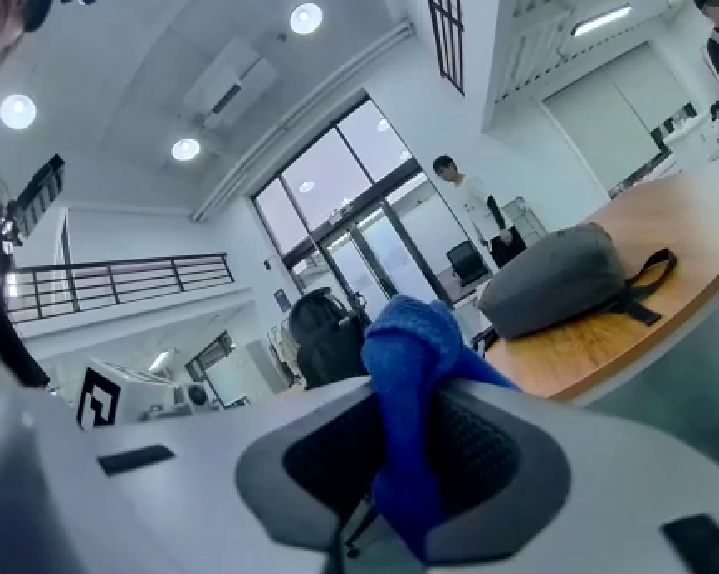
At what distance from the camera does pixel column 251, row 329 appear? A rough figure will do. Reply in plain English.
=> Roughly 20 feet.
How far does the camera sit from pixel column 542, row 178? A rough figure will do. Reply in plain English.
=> Close to 10 feet.
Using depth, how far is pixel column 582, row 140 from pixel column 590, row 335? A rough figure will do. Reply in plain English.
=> Roughly 16 feet.
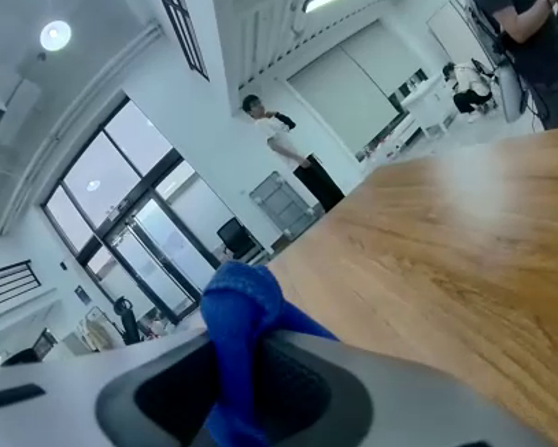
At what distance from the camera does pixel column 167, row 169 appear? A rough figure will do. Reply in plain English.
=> Roughly 12 feet.
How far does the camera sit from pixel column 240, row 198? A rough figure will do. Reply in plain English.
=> Close to 12 feet.
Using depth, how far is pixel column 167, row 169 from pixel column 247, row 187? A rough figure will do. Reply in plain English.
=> Roughly 6 feet.
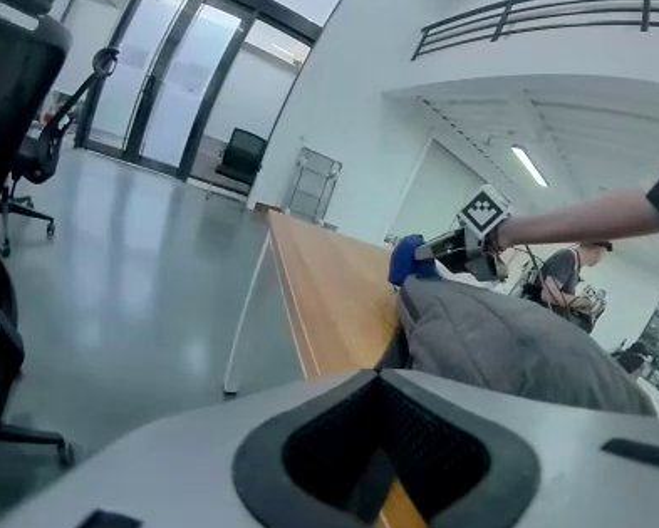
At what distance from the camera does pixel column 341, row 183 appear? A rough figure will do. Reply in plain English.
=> Roughly 12 feet.
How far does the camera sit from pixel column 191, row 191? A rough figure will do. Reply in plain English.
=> Close to 10 feet.
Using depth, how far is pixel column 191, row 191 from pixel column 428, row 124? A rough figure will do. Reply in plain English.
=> Roughly 13 feet.
